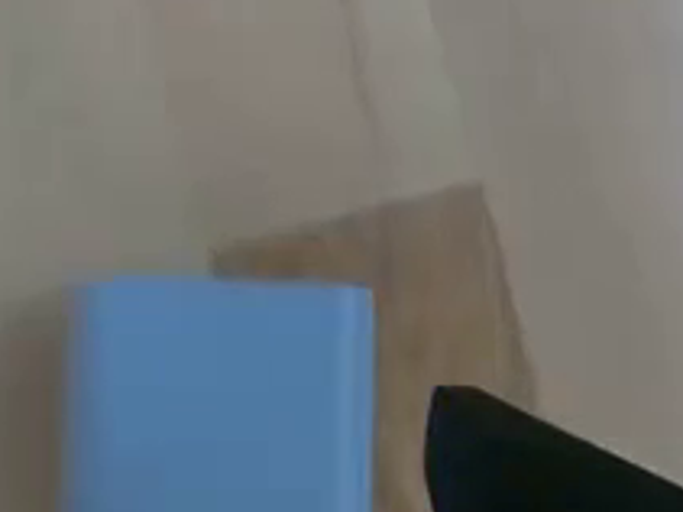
Q: I'd like to know how much farther the surface at (678, 34) is than the surface at (4, 56) from where the camera is. Use m.
A: 0.036 metres.
Q: dist the surface at (678, 34) to the blue-grey block at (218, 455) (m)?
A: 0.112 metres.
Q: Let me know the depth of the blue-grey block at (218, 455). Use m.
A: 0.139 metres.
